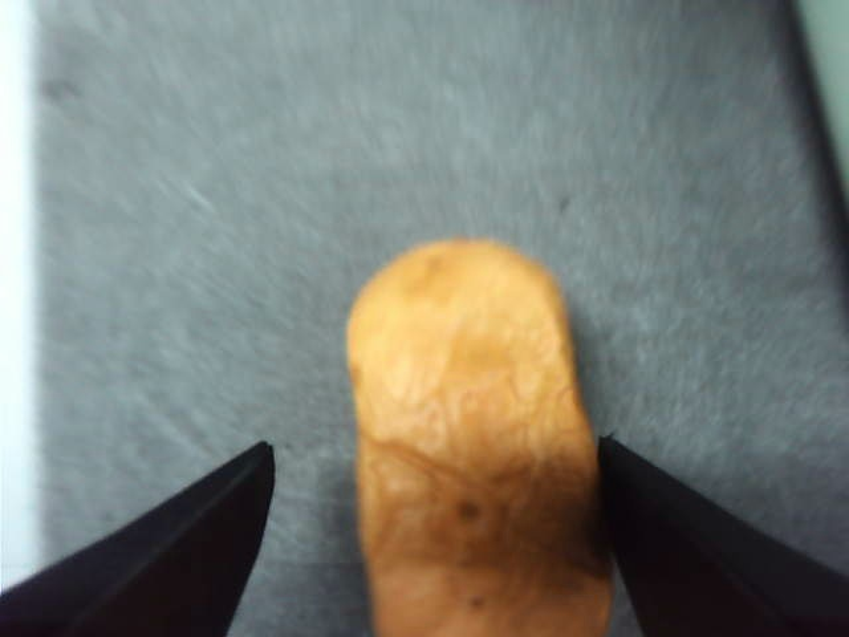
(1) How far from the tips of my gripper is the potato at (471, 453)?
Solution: The fingertips are 25 mm from the potato at (471, 453).
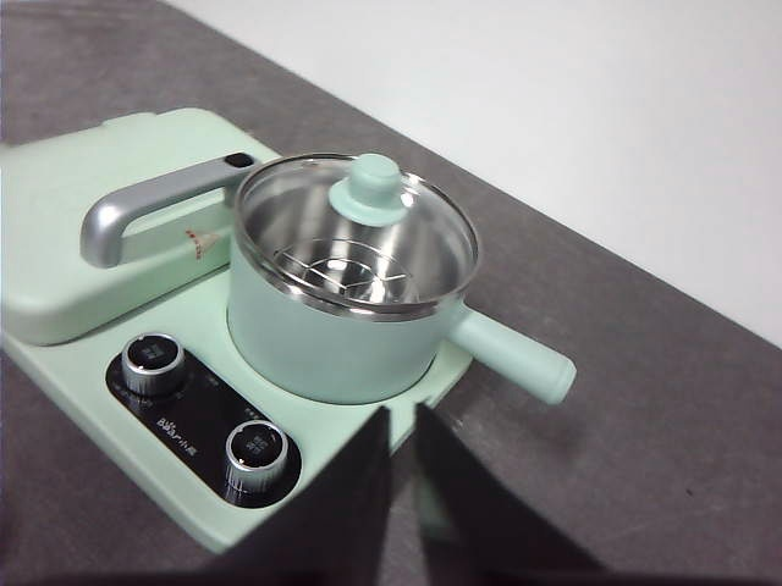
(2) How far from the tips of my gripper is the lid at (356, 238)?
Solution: The fingertips are 292 mm from the lid at (356, 238).
